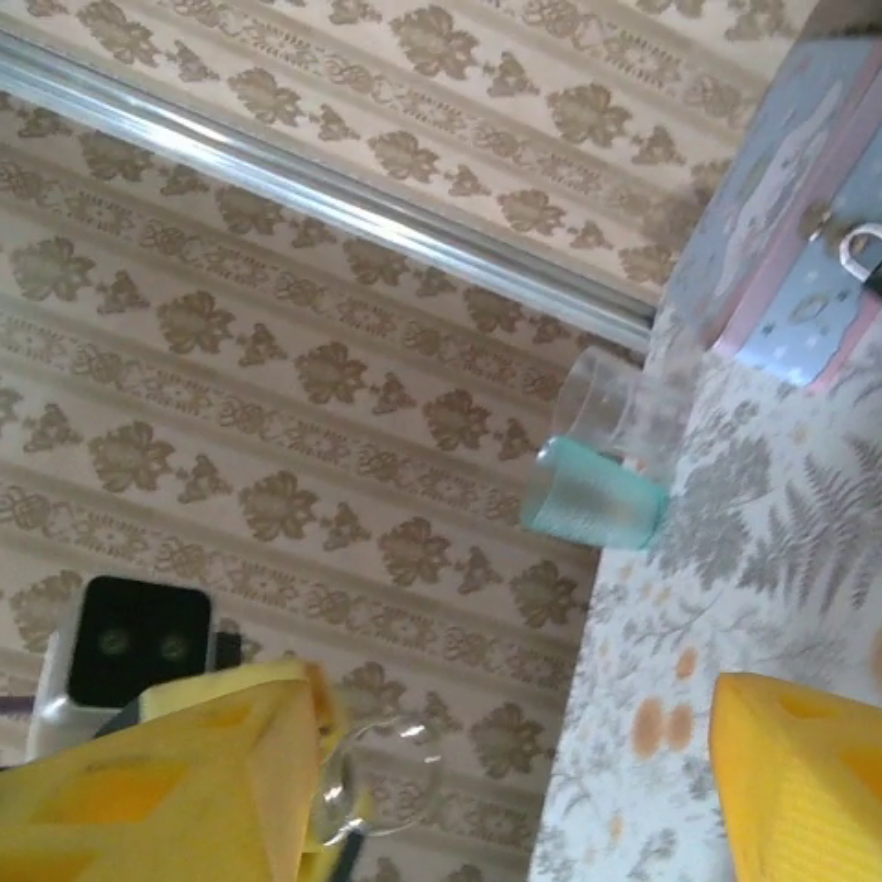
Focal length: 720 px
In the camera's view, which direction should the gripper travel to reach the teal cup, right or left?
right

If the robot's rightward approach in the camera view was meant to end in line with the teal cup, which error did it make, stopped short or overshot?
stopped short

